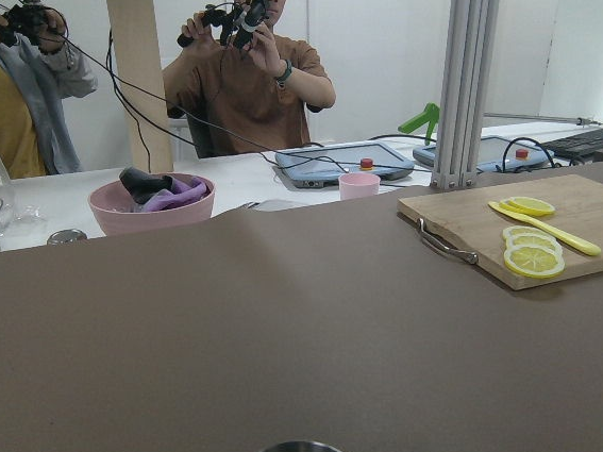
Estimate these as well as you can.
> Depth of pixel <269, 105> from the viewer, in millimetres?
1594 millimetres
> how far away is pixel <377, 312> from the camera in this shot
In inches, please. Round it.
18 inches
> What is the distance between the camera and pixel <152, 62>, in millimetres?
1123 millimetres
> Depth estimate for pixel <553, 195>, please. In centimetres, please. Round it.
69 centimetres
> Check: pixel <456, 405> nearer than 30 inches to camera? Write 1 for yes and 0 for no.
1
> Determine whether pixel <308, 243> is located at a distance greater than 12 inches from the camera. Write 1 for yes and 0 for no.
1
